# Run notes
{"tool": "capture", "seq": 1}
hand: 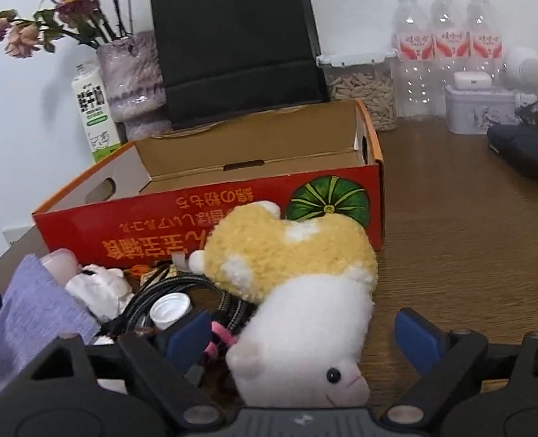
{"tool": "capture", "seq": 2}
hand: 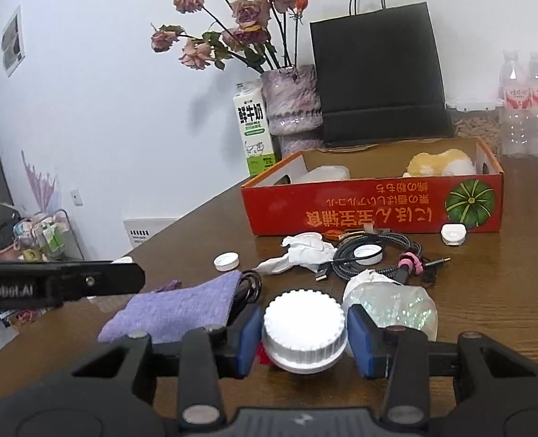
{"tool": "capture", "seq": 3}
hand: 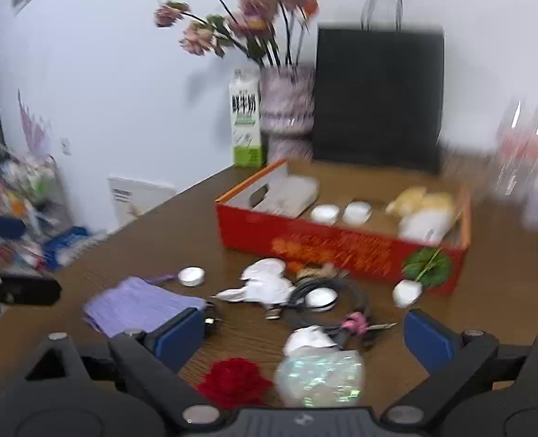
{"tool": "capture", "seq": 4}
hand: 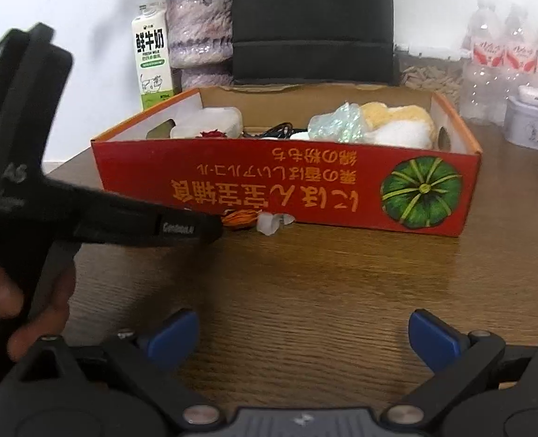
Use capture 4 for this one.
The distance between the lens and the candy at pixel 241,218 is 10.7 in.
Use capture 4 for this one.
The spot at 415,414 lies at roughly 2.0 in from the camera.
